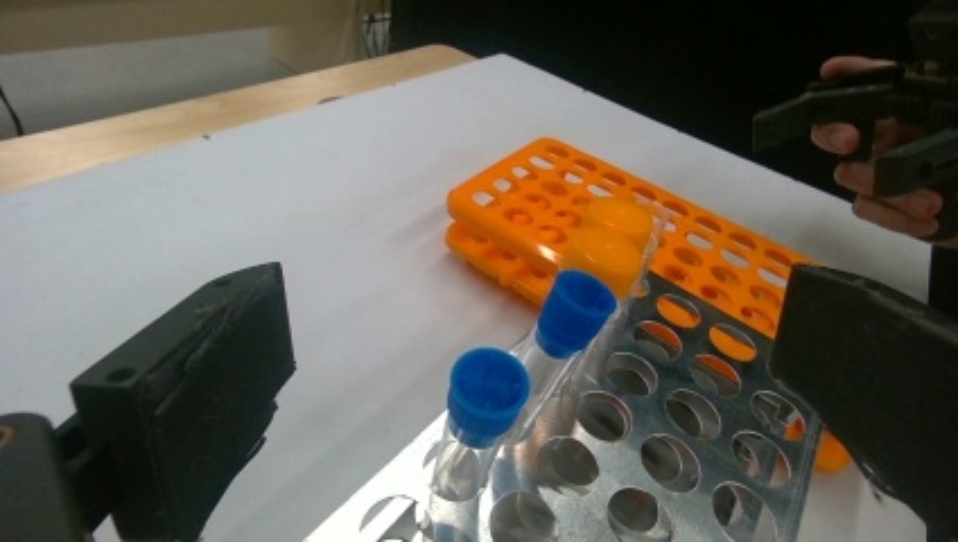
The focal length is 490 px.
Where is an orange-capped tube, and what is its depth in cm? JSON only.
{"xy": [599, 254], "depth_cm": 13.2}
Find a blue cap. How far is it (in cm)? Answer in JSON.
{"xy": [579, 303], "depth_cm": 12.3}
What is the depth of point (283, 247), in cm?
30.1
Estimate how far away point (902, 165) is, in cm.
23.3
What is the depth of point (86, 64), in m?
1.529
